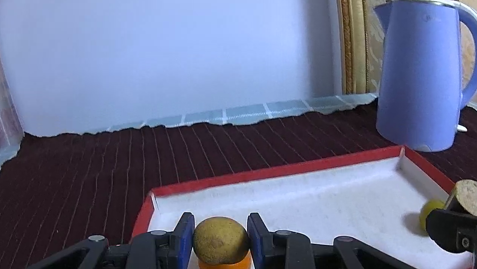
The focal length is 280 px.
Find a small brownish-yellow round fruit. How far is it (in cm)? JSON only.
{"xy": [220, 240], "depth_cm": 12.8}
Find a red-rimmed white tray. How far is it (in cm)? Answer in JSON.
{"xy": [368, 196], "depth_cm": 27.9}
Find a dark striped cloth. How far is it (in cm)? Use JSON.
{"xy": [65, 189], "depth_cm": 38.3}
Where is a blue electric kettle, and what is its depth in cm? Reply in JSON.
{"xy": [422, 97], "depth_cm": 32.7}
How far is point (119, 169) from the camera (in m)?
0.419
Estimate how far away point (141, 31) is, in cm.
77.9
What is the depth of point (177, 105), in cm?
87.8
